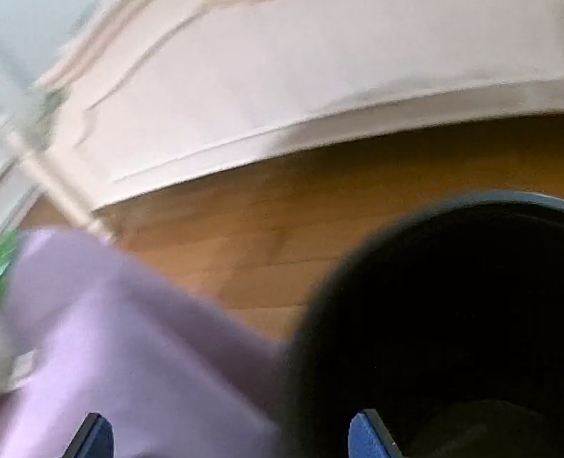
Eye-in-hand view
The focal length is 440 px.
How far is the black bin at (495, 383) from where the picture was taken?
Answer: approximately 15.8 in
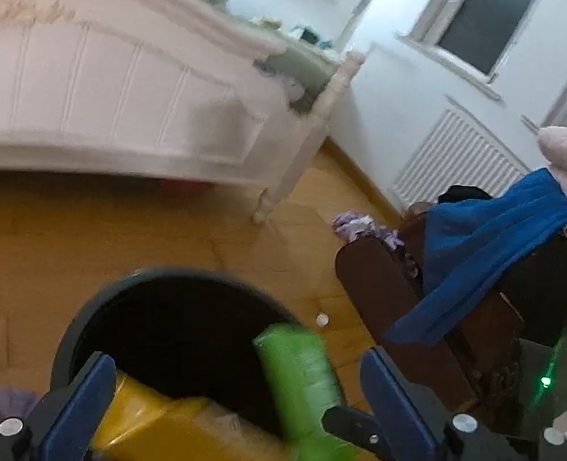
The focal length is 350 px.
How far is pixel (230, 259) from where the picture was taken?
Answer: approximately 42.5 in
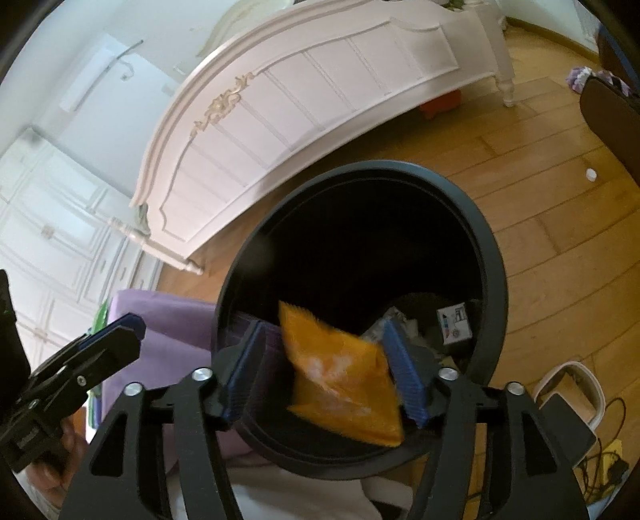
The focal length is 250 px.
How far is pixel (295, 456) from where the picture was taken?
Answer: approximately 5.3 in
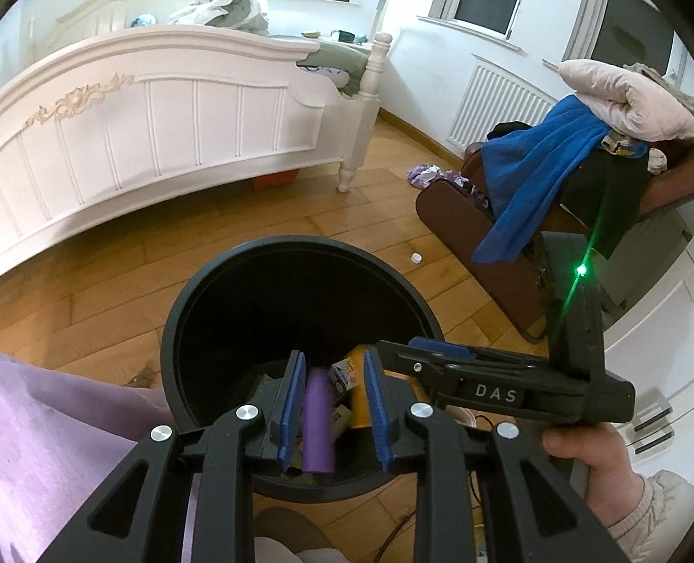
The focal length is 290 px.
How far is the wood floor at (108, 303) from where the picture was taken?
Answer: approximately 24.7 in
